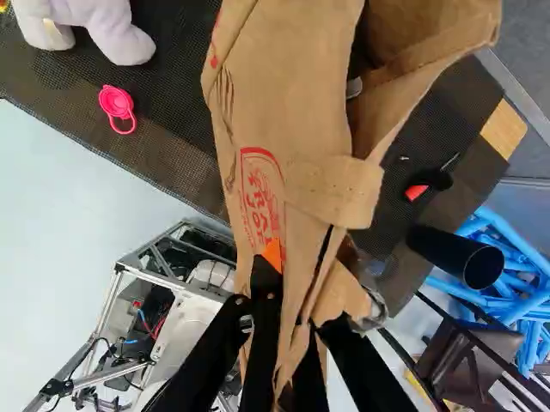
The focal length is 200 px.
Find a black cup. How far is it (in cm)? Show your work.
Pixel: (467, 253)
Endpoints: (448, 272), (460, 236)
Size in the image = √((460 − 448)² + (272 − 236)²) = 38 px
Actual size ≈ 7.5 cm
Depth = focal length × actual size ÷ size in the image = 200 × 7.5 ÷ 38 = 39.5 cm
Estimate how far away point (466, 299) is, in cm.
117.7
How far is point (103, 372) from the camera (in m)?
0.521
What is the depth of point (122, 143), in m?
0.409
